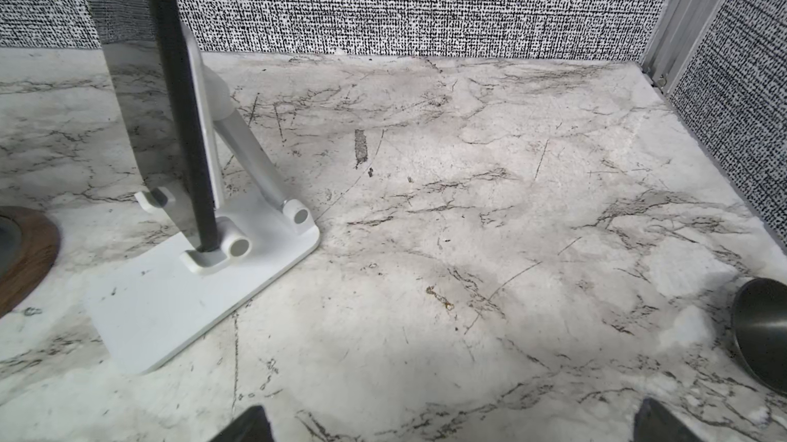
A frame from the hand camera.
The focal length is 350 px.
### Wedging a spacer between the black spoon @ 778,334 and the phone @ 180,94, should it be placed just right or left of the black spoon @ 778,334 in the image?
left

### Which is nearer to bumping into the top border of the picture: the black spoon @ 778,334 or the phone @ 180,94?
the phone

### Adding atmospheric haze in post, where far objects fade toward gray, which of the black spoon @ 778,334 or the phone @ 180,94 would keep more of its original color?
the phone

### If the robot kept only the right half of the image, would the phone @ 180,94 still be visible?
no

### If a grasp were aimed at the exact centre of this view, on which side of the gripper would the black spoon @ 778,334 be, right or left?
right

